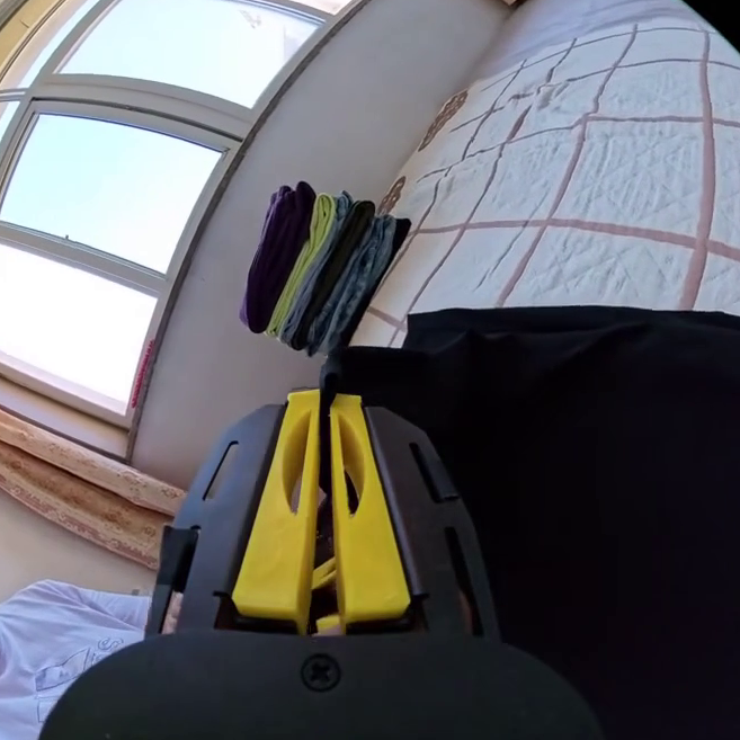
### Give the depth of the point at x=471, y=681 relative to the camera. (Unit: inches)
1.4

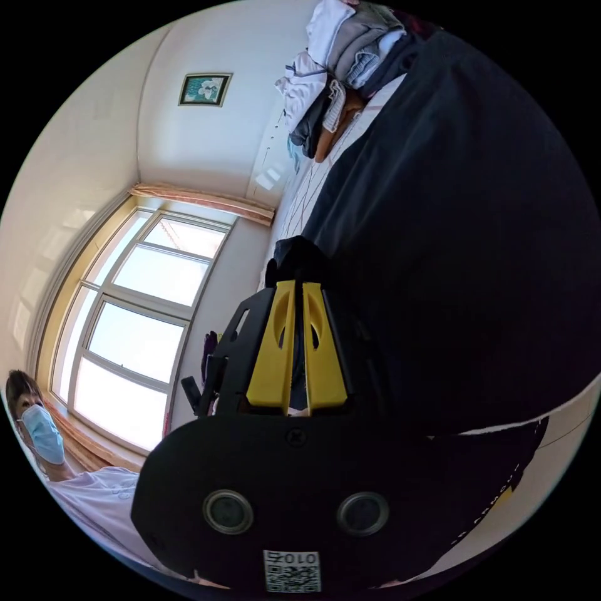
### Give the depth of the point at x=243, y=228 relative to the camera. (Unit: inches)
92.7

